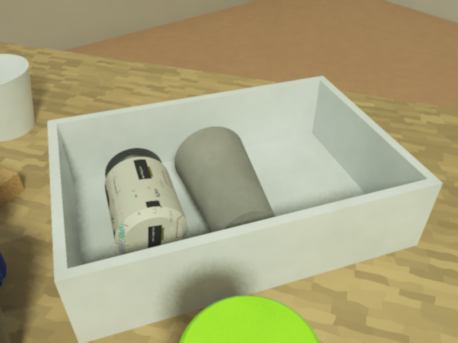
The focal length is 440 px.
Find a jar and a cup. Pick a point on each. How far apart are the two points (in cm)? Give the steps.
Jar: at (142, 201), depth ≈ 35.0 cm
Cup: at (221, 179), depth ≈ 36.8 cm
Gap in the image plane ≈ 6.5 cm
Depth gap = 36.8 − 35.0 = 1.8 cm
Distance = √(gap in the image plane² + depth gap²) = √(6.5² + 1.8²) = 6.7 cm
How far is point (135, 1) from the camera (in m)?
3.051
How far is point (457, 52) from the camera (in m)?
2.916
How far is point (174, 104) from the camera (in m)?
0.449
